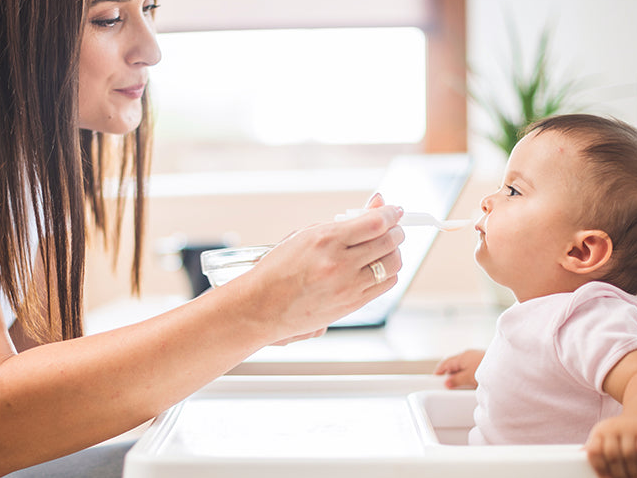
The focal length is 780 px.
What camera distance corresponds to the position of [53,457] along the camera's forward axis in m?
0.67

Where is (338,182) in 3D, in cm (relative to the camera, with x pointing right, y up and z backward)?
(6, 17, -233)

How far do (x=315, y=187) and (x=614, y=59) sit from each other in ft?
2.73

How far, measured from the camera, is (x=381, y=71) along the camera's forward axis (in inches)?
96.2

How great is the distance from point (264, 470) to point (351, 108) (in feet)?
6.62

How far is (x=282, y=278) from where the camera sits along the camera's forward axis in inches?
26.2

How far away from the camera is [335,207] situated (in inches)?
85.4

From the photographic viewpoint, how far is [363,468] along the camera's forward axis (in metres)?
0.57

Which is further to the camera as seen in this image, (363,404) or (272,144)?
(272,144)

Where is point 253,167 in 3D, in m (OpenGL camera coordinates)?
(-0.21, 0.23, -2.53)

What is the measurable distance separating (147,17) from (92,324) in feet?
2.54

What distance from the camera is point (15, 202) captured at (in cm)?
79

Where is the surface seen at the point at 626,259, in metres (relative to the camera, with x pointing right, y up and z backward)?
(0.32, -0.02, -0.84)

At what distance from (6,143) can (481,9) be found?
1.75m

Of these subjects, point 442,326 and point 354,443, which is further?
point 442,326

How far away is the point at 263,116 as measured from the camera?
98.5 inches

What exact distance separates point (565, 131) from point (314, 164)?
66.3 inches

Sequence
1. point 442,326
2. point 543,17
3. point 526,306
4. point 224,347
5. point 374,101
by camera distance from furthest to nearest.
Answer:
point 374,101, point 543,17, point 442,326, point 526,306, point 224,347

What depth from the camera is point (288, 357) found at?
117 centimetres

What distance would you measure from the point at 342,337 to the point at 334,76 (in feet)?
4.08

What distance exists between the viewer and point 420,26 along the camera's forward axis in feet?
7.77

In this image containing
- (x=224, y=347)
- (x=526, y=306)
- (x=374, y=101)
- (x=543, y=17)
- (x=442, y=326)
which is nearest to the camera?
(x=224, y=347)

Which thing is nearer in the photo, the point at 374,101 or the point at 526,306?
the point at 526,306
